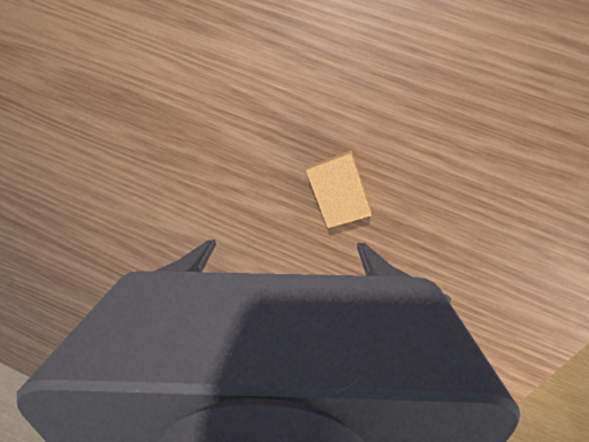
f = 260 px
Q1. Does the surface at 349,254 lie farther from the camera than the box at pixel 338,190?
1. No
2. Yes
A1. 2

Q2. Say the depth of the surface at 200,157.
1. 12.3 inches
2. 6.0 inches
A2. 1

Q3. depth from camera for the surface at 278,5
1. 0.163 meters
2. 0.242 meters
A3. 2

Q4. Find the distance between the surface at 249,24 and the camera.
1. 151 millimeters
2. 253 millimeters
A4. 2

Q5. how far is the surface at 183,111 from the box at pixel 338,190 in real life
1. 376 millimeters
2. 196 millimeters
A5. 2

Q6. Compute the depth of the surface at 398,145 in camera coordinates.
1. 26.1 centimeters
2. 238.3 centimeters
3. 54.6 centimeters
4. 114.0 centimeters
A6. 1

